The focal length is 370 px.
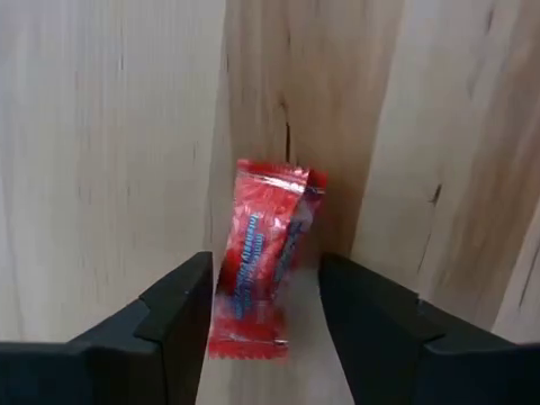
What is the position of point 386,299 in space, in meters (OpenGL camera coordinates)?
(0.023, -0.020, -0.076)

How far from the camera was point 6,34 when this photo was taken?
0.089 meters

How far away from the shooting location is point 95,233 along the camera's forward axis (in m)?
0.103

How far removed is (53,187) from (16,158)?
0.013 meters

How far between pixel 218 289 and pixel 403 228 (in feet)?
0.162

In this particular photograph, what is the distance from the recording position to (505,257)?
96 mm

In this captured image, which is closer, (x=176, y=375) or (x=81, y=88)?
(x=176, y=375)

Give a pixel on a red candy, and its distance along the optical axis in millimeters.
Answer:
(260, 270), 88 millimeters

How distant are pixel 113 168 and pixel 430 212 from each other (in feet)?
0.275

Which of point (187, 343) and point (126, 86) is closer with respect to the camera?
point (187, 343)

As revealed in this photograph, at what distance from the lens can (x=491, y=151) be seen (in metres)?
0.089

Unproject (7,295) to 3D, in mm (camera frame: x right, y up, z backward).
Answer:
(-87, -31, -112)

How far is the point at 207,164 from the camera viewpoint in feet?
0.311

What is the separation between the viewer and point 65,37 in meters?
0.088

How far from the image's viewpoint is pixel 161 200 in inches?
3.88

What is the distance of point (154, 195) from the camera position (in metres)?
0.098

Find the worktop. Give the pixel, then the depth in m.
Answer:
(45, 169), 0.099 m
